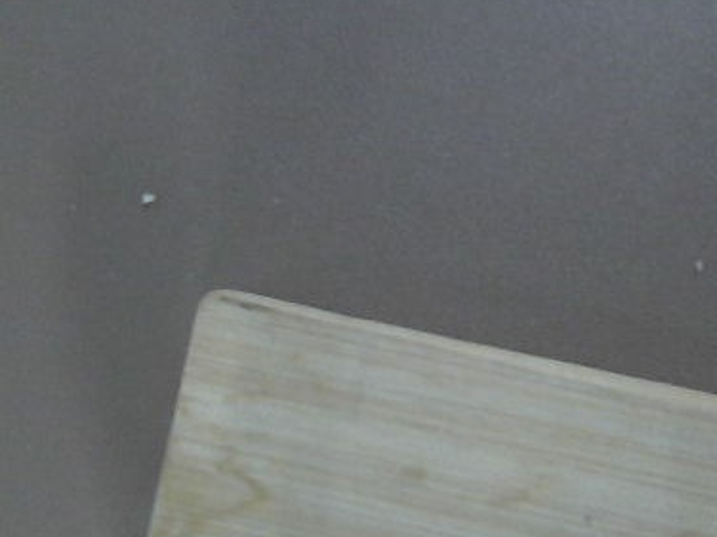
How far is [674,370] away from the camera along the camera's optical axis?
0.566 ft

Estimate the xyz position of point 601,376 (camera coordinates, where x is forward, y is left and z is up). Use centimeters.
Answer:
(15.9, -4.4, -2.0)

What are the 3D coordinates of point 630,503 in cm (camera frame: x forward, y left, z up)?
(15.5, -4.9, -4.2)

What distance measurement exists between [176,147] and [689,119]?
0.10 meters

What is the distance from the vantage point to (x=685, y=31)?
6.96 inches

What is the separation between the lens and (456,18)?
0.18 meters

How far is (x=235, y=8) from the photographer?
184mm

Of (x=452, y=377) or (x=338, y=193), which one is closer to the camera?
(x=452, y=377)

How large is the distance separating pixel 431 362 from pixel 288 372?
0.086ft

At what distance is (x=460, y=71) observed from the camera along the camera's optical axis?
180 mm

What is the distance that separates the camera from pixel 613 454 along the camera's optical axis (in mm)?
156

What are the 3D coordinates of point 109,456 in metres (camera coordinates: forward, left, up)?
(0.181, 0.051, -0.038)

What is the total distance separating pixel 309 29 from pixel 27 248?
73 millimetres

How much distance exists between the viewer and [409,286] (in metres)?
0.18

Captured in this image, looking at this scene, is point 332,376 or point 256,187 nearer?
point 332,376

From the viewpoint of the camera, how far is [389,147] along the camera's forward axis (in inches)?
7.09

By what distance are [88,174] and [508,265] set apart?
8.8cm

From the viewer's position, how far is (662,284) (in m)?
0.17

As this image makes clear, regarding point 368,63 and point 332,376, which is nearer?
point 332,376

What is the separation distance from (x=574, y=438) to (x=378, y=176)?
6.5cm
